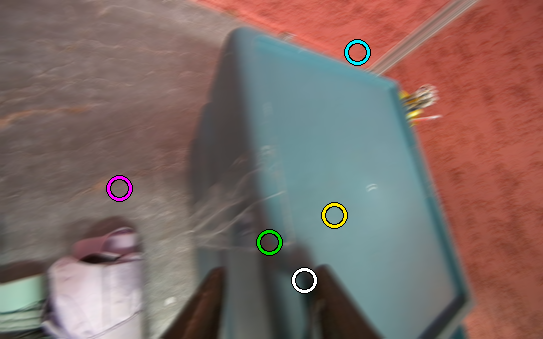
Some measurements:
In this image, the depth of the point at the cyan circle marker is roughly sixty-four centimetres.
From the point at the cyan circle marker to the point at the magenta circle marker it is seventy-four centimetres.
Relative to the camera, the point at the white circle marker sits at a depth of nine centimetres.
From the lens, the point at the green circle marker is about nine centimetres away.
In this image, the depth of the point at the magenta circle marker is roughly twenty-five centimetres.
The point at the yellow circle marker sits twelve centimetres from the camera.
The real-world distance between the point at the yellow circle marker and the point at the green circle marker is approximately five centimetres.
